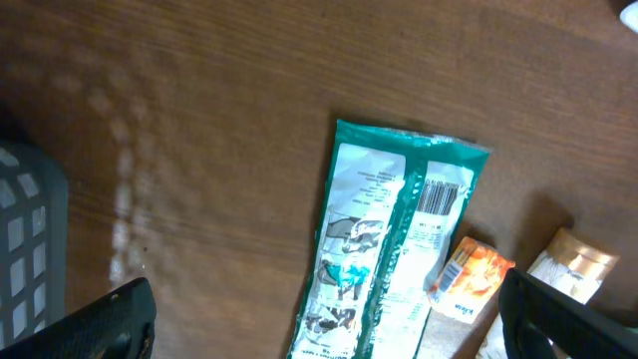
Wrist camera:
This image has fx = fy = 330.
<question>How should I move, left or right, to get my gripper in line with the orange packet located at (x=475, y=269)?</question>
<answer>Right</answer>
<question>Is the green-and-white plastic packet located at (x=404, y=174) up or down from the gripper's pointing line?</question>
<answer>Down</answer>
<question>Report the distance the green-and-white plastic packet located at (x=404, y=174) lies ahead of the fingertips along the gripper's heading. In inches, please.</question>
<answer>Approximately 7in</answer>
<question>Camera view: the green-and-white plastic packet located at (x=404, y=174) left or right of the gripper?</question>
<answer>Right</answer>
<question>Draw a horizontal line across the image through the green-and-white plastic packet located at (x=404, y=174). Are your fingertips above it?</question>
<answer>No</answer>
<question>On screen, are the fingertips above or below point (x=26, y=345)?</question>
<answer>Above</answer>
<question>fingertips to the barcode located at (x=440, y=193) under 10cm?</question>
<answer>No</answer>
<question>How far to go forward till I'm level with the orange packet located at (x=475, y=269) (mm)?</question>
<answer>Approximately 159mm</answer>
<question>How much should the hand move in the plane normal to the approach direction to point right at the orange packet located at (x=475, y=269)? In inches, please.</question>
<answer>Right: 6in, then down: 5in</answer>
